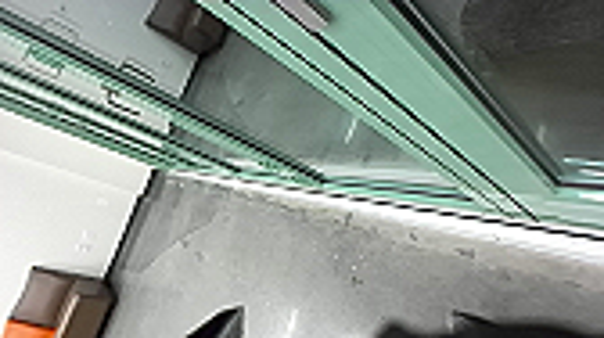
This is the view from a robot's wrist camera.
**Question:** Looking at this photo, what's the depth of the pale sill at (379, 210)? Answer in meters. Round it.
**Answer:** 1.4 metres

**Question:** Looking at this photo, would you say the point at (321, 217) is nearer to the camera than the point at (411, 113)?
**Answer:** no

**Question:** Is the point at (382, 289) less than 3 metres out from the lens?
**Answer:** yes

**Question:** Does the gap between the lens and the point at (325, 264) exceed 0.9 metres?
**Answer:** yes

**Question:** Estimate the distance from the camera to the point at (555, 228). Answer in meters. Round it.
**Answer:** 0.9 metres

**Question:** Which is at less depth: the point at (400, 253) or the point at (526, 195)?
**Answer:** the point at (526, 195)

